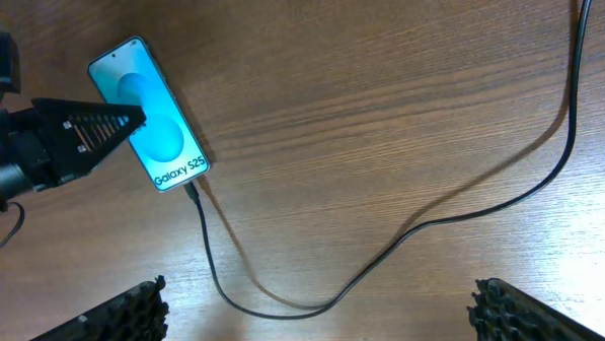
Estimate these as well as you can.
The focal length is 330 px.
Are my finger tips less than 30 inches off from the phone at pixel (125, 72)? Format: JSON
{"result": true}
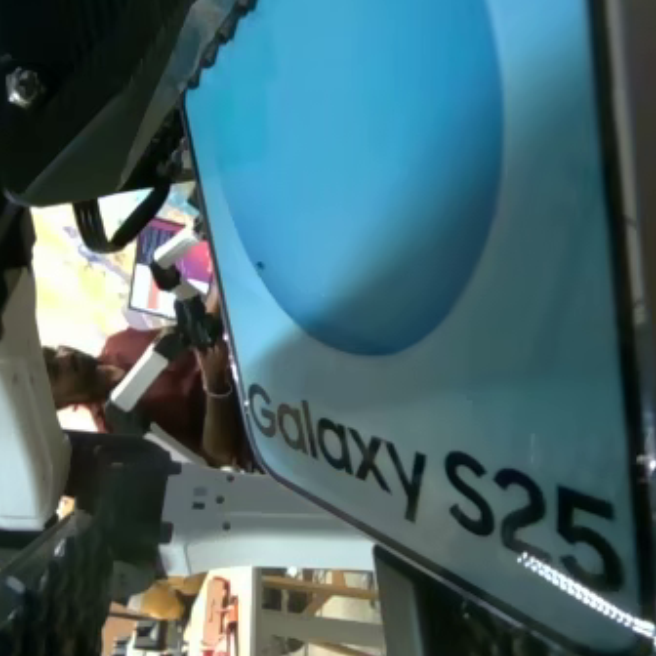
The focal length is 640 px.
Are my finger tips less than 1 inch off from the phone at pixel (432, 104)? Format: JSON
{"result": false}
